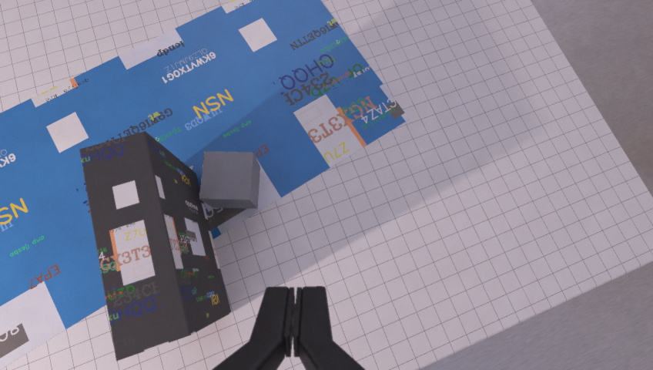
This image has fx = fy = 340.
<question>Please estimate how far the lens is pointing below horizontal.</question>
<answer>76 deg</answer>
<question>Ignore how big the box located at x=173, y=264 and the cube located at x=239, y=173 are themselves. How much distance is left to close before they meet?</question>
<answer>0.7 cm</answer>
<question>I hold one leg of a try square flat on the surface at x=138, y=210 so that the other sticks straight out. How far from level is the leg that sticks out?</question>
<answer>90 deg</answer>
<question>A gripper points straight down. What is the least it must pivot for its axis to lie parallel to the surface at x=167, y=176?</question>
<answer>0 deg</answer>
